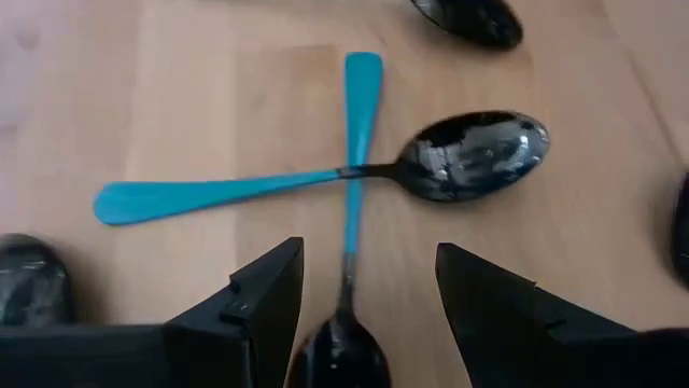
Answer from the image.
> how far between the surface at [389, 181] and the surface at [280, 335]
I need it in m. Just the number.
0.090
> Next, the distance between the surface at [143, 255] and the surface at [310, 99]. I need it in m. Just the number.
0.094
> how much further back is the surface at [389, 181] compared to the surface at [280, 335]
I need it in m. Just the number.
0.078
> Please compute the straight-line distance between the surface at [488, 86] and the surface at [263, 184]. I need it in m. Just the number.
0.111
